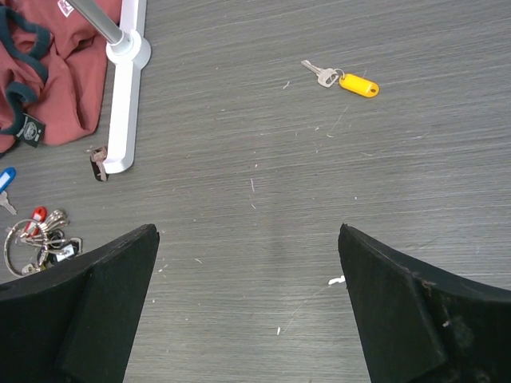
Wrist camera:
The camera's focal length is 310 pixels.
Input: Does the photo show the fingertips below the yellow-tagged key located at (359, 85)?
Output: Yes.
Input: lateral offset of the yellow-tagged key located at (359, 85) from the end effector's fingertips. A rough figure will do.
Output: It comes to 13cm to the right.
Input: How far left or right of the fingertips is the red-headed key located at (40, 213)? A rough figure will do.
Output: Roughly 30cm to the left.
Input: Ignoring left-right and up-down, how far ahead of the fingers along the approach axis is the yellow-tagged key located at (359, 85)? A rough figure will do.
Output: The yellow-tagged key located at (359, 85) is 26cm ahead.
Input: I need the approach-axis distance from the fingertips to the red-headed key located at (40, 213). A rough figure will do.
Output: Roughly 19cm.
